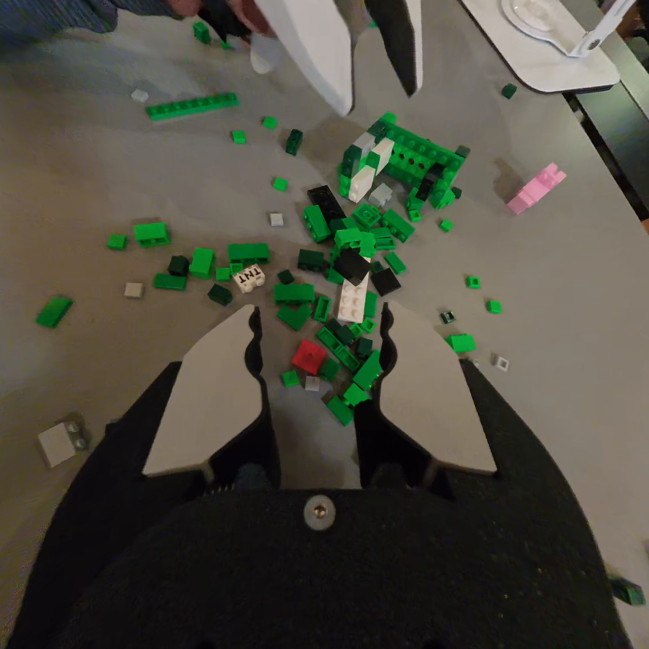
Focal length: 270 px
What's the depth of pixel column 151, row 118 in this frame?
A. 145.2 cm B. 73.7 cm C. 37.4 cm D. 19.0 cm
D. 19.0 cm
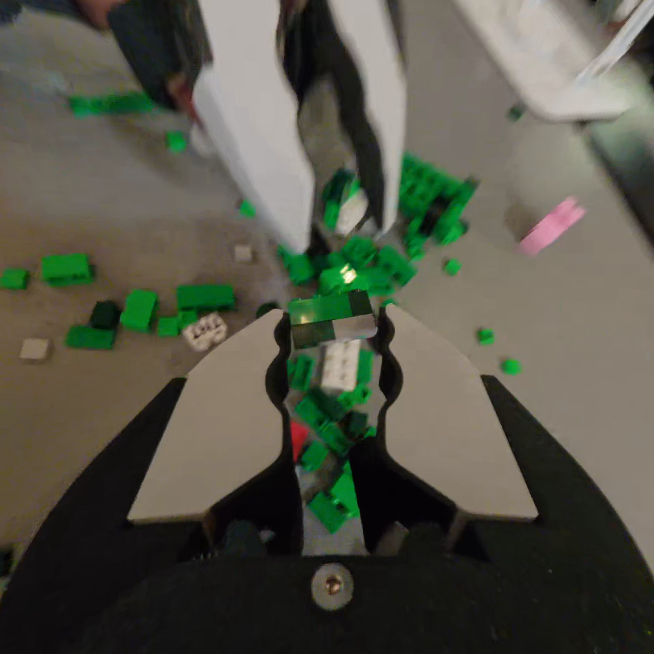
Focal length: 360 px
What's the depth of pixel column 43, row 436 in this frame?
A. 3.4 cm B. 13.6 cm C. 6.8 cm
B. 13.6 cm
